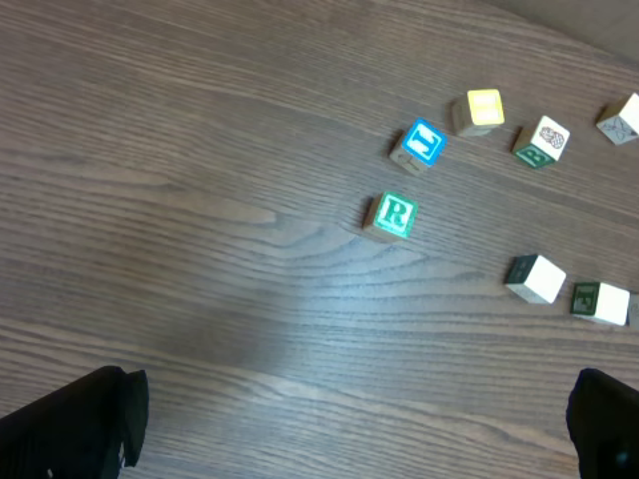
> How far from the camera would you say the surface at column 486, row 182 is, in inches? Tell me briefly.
Depth: 15 inches.
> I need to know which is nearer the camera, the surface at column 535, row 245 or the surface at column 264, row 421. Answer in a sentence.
The surface at column 264, row 421 is closest.
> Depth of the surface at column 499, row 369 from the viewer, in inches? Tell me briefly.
14 inches or so.
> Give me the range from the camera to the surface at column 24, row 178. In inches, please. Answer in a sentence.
The surface at column 24, row 178 sits about 13 inches away.
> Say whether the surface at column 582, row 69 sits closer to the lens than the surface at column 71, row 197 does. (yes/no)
no
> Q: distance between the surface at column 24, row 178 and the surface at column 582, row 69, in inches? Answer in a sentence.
The distance is about 20 inches.
